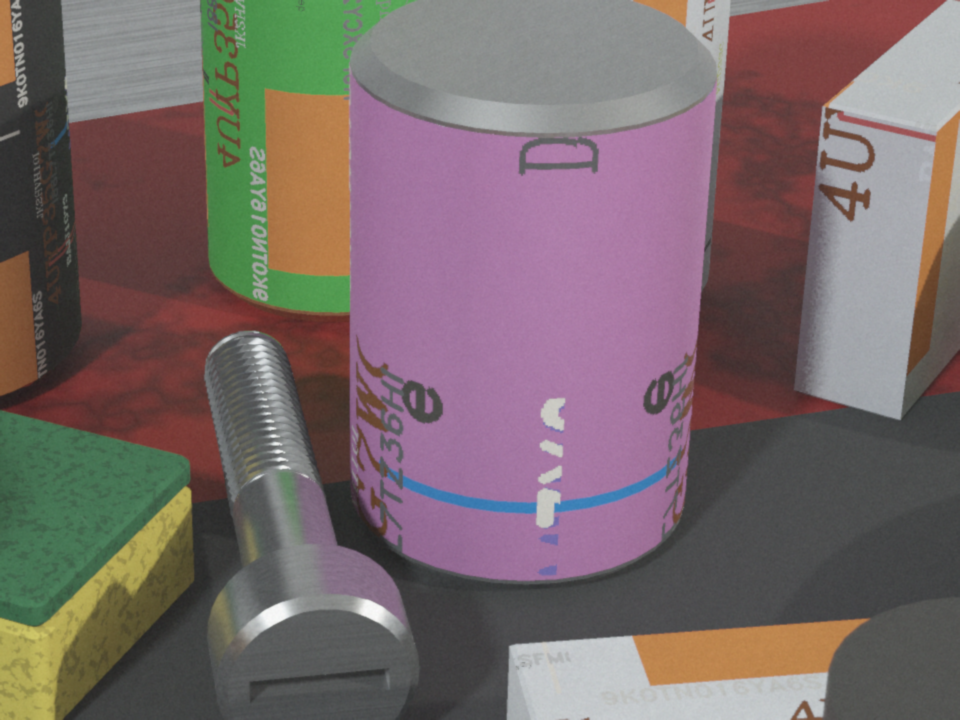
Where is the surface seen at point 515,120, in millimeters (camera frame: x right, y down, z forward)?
(7, -45, 446)

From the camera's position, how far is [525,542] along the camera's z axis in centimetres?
48.9

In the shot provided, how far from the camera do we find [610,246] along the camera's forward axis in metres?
0.460

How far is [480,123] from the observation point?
0.447 m

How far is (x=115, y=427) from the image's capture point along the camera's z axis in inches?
21.86

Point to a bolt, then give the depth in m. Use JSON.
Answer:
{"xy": [296, 586], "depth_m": 0.432}

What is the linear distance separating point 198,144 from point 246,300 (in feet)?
0.358

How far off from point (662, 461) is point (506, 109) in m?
0.091

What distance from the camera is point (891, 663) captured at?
205 millimetres

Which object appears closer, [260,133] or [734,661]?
[734,661]

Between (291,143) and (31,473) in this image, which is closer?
(31,473)

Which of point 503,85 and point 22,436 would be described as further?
point 22,436

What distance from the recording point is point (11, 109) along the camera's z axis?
0.528 metres

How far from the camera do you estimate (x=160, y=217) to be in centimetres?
65.7

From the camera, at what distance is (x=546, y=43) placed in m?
0.475

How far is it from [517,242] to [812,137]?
281 mm

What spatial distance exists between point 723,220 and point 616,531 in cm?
18.9

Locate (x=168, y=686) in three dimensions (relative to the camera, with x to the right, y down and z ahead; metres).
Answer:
(-0.061, 0.064, 0.467)
